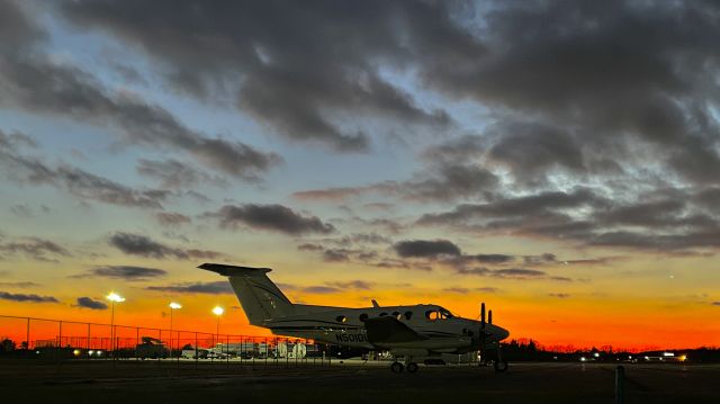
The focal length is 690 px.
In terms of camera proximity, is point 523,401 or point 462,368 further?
point 462,368

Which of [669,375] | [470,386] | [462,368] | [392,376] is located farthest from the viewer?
[462,368]

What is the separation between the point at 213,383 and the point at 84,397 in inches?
343

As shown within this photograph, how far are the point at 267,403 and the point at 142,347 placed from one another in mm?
64191

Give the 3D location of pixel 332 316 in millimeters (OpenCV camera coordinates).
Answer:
(-1937, 8065, 48375)

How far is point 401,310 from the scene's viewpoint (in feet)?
150

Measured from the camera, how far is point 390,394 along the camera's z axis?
71.2ft

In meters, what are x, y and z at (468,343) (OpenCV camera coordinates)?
(7.03, 9.18, 44.59)

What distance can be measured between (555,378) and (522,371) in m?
12.1

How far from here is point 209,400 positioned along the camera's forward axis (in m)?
18.7

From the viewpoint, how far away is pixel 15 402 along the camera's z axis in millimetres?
17438

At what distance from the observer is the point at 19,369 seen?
42156 mm

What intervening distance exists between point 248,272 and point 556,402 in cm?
3441

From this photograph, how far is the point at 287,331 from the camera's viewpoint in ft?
163

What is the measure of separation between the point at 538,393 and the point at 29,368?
34984mm

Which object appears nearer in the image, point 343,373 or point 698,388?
point 698,388

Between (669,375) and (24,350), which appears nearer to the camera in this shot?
(669,375)

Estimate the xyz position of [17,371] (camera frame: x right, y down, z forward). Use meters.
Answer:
(-19.19, 9.52, 38.56)

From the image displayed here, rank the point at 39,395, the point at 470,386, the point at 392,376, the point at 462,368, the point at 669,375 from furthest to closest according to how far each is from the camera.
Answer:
the point at 462,368 → the point at 669,375 → the point at 392,376 → the point at 470,386 → the point at 39,395

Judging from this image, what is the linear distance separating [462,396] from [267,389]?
6491 millimetres

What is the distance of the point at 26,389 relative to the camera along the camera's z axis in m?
22.1

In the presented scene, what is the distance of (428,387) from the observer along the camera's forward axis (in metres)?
25.7

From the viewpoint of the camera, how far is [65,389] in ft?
73.7
